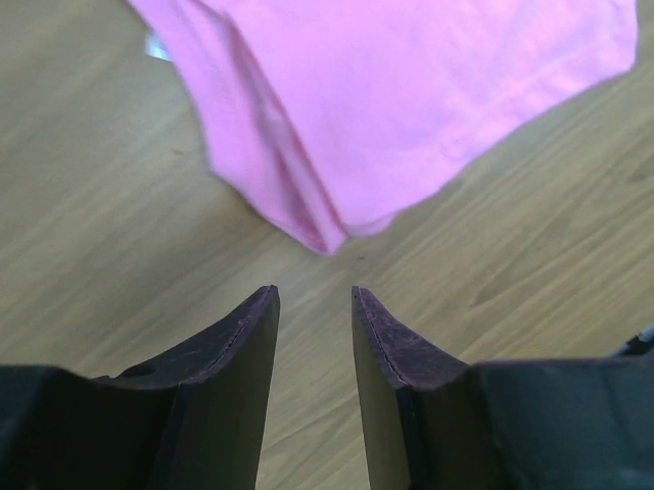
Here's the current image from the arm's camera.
[request] Estimate the camera's range to the point at (x=176, y=275).
[reply] 214 millimeters.
[request] Give the depth of the point at (x=198, y=474) relative to the camera.
[reply] 70 millimeters.
[request] What's the 3D distance the point at (x=109, y=146) to the point at (x=598, y=199)?
[reply] 275 millimeters.
[request] Judge whether the point at (x=109, y=146) lies more than 78 millimeters away from the camera.
[reply] Yes.
[request] How far back from the lens is the point at (x=9, y=328)?
[reply] 207 millimeters.
[request] At what distance from the camera does the point at (x=598, y=199) appear?
[reply] 242 millimeters.
[request] Does the point at (x=196, y=344) appear closer to the camera than the point at (x=190, y=141) in this picture?
[reply] Yes.
